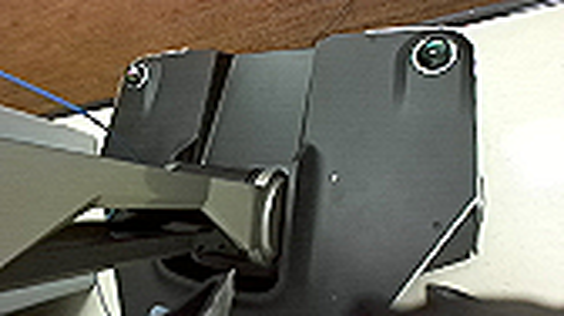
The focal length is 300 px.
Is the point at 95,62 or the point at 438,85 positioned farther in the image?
the point at 95,62

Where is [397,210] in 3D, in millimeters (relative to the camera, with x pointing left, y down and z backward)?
(-151, 68, -394)

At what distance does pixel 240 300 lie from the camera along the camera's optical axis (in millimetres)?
419

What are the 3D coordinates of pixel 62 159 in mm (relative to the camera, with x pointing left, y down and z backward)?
(123, 1, -171)

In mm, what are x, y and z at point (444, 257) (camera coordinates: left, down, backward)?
(-203, 123, -376)

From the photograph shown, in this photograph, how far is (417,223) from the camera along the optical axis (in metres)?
0.382

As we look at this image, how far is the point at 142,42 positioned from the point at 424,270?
3.456ft

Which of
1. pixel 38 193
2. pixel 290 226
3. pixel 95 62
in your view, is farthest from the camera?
pixel 95 62

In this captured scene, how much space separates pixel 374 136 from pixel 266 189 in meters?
0.175

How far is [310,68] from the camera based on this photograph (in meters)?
0.534

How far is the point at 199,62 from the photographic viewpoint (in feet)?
1.887

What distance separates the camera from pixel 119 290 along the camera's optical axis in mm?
510

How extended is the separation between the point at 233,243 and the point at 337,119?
0.230m

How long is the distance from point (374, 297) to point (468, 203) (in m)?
0.163

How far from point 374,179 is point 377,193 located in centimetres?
1.9

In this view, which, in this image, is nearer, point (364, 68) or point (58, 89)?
point (364, 68)

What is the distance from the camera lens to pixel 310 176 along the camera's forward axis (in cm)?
43.7

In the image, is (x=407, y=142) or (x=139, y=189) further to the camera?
(x=407, y=142)

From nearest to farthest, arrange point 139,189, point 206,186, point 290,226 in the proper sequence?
point 139,189
point 206,186
point 290,226

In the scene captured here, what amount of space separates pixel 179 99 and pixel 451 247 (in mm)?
496

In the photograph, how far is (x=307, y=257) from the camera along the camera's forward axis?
1.341 ft

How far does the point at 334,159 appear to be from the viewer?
1.428 feet

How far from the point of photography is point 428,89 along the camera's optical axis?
0.420 m
